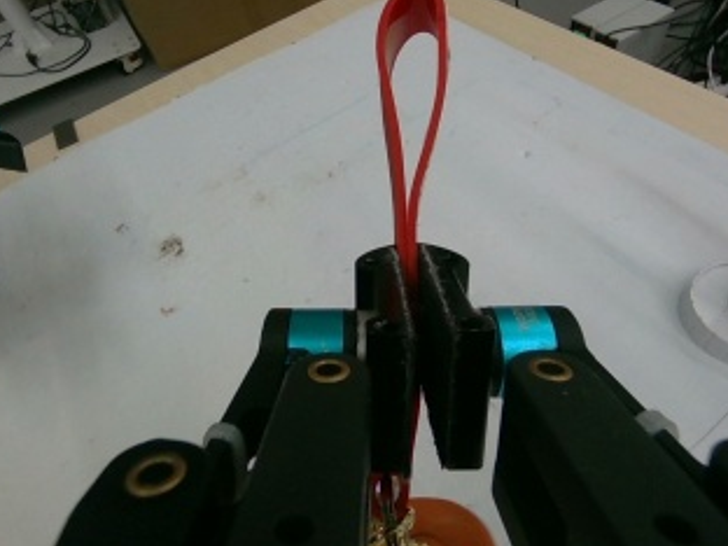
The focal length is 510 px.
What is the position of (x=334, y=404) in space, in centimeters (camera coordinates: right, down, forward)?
(-0.4, 1.7, 6.4)

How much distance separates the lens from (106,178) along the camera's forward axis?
1.371 feet

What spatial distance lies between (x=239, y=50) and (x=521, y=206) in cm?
37.4

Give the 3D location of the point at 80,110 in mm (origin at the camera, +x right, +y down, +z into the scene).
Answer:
(-953, -546, 1674)

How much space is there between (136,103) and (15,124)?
1551mm

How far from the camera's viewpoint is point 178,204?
386 millimetres

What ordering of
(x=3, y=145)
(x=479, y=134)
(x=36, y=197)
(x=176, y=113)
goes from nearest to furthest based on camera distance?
(x=3, y=145)
(x=479, y=134)
(x=36, y=197)
(x=176, y=113)

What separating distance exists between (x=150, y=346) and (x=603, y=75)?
0.392 m

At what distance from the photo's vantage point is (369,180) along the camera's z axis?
14.61 inches

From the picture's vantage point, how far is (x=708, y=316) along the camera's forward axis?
26.2cm

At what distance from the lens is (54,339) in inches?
12.77

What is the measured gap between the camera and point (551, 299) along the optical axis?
0.291m

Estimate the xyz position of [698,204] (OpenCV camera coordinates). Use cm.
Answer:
(20.8, -4.3, 31.7)

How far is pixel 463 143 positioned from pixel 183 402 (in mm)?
263

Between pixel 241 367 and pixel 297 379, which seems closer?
pixel 297 379

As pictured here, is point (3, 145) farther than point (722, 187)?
No

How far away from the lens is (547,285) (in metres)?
0.297

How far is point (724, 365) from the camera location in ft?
0.839

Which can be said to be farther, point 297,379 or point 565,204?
point 565,204

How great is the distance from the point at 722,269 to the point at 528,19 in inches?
11.96

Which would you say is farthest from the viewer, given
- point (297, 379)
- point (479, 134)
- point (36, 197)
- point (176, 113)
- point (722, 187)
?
point (176, 113)

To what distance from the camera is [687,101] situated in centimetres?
37.1

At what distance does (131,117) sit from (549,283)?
0.416 metres
